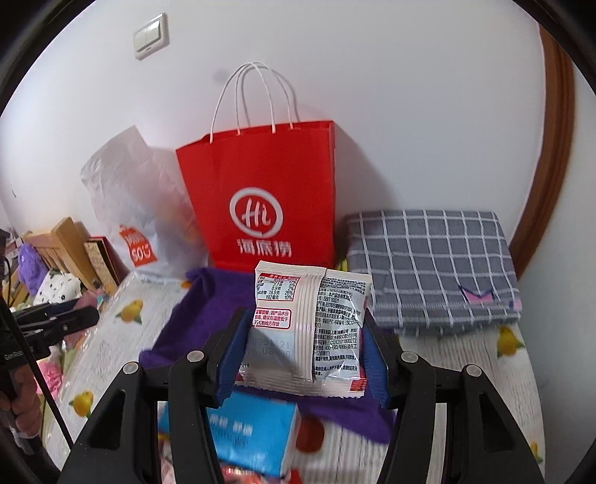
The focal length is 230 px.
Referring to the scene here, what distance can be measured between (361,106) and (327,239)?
0.742 feet

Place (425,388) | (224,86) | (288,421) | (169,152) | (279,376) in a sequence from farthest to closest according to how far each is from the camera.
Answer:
(169,152) → (224,86) → (288,421) → (279,376) → (425,388)

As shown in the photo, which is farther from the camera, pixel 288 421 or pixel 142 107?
pixel 142 107

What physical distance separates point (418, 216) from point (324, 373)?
39.3cm

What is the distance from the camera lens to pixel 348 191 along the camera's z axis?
41.2 centimetres

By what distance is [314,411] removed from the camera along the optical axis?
21.9 centimetres

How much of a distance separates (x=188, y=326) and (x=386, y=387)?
374mm

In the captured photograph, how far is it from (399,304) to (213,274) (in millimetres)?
334

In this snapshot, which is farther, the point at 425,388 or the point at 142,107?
the point at 142,107

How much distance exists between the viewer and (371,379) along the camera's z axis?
0.079 meters

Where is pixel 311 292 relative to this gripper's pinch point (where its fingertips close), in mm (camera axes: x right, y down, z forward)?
(3, -18, -22)

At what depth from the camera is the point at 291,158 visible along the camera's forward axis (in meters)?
0.276

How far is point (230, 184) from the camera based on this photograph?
0.308 metres

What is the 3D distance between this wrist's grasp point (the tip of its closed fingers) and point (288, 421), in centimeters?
15.1

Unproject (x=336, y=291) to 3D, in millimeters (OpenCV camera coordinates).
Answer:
(16, 18, 107)

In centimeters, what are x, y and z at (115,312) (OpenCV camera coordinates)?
(-41.5, 13.1, 37.1)

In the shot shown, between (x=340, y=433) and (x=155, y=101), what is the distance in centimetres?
63.5

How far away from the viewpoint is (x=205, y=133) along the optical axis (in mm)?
359

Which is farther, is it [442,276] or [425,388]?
[442,276]

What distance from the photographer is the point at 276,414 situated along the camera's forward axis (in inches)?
7.75

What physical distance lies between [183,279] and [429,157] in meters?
0.538

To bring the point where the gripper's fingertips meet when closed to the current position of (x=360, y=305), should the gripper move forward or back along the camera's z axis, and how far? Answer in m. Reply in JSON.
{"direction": "back", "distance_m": 0.026}

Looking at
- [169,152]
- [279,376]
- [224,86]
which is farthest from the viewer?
[169,152]

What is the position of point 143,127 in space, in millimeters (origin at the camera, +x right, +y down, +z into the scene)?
(-342, -272, 349)

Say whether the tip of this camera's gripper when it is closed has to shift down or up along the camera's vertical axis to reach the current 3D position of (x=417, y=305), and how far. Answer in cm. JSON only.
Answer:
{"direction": "down", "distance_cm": 4.1}

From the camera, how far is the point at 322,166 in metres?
0.277

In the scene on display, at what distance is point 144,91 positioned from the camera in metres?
0.294
